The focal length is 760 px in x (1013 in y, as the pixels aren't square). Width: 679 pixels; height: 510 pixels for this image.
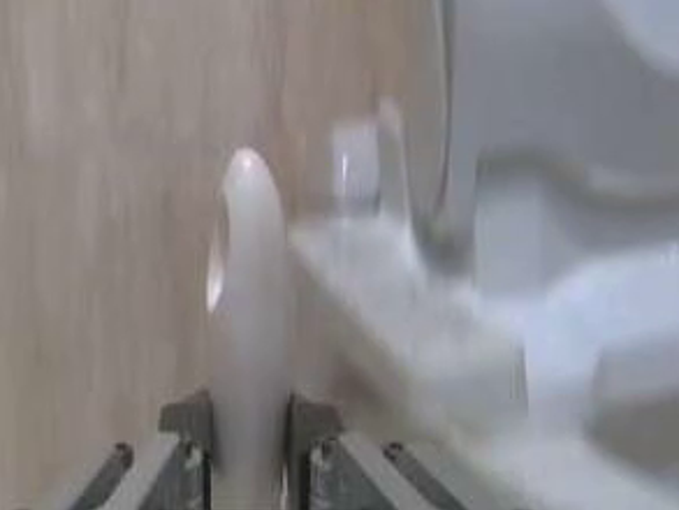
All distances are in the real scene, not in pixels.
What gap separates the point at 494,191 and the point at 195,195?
15.16 inches

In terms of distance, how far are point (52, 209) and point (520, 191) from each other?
0.489 meters

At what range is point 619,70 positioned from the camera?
1.815 ft

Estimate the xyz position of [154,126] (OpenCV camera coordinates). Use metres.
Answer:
(-0.208, -0.106, 0.815)

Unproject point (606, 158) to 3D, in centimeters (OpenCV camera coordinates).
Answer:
(18.3, -5.2, 56.3)

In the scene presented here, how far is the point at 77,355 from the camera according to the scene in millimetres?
777

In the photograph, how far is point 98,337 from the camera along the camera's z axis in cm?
78.4

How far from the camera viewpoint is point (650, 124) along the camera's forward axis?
22.25 inches

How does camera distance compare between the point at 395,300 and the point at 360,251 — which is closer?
the point at 395,300

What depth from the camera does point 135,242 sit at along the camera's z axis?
802mm

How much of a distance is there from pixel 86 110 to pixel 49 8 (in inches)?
3.74

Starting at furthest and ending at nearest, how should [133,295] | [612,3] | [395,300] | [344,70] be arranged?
[344,70]
[133,295]
[612,3]
[395,300]

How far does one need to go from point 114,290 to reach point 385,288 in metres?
0.403

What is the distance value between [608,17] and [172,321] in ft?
1.586

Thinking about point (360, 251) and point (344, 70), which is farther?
point (344, 70)

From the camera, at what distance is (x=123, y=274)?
2.611 feet

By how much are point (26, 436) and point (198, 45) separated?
1.215ft

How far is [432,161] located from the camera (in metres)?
0.557

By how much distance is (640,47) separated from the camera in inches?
21.81

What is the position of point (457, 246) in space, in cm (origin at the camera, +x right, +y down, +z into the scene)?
(8.2, -0.5, 56.6)

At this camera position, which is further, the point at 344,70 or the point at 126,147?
the point at 344,70

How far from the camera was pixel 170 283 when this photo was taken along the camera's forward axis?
80.9 cm

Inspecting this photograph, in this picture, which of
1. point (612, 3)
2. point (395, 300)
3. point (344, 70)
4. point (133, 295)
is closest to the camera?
point (395, 300)
